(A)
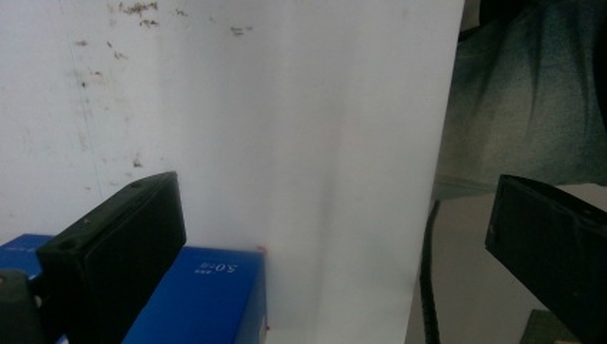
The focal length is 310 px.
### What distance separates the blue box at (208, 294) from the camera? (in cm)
23.8 centimetres

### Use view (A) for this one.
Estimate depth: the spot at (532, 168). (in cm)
36.3 centimetres

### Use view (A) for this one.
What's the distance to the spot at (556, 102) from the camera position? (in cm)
33.9 centimetres

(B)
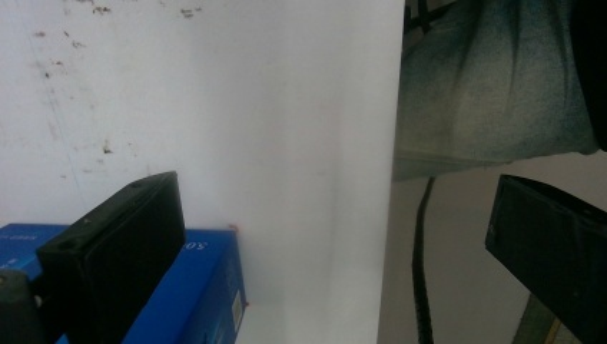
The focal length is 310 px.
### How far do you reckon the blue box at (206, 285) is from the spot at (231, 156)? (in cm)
10.7 centimetres

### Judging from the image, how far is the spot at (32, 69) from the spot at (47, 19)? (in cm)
4.6 centimetres

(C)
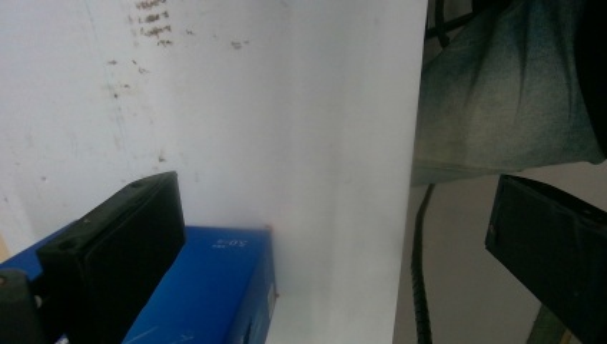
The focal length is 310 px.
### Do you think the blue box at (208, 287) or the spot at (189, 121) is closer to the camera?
the blue box at (208, 287)

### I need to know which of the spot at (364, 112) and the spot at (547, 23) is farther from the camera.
the spot at (547, 23)

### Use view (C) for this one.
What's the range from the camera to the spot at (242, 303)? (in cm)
25.3 centimetres

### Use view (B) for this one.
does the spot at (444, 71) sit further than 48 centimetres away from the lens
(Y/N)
N

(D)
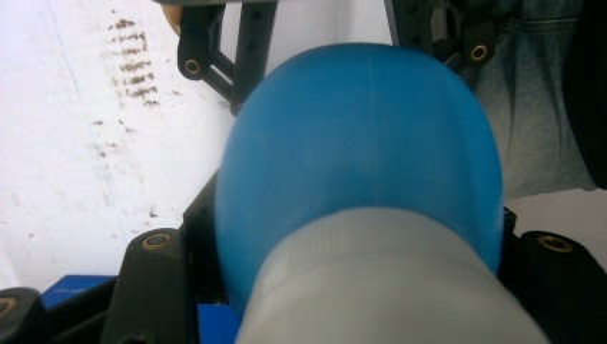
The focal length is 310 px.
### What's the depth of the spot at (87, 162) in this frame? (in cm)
30.7 centimetres

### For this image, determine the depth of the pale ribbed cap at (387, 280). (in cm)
5.3 centimetres

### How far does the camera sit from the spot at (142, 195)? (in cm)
31.5 centimetres

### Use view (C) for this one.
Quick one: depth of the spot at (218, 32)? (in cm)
27.5 centimetres

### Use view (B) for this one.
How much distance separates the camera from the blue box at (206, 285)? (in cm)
23.5 centimetres

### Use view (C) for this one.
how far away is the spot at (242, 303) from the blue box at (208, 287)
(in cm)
3.5 centimetres

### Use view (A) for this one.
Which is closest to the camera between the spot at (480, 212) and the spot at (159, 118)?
the spot at (159, 118)

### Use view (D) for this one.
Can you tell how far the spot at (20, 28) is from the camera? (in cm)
26.5 centimetres

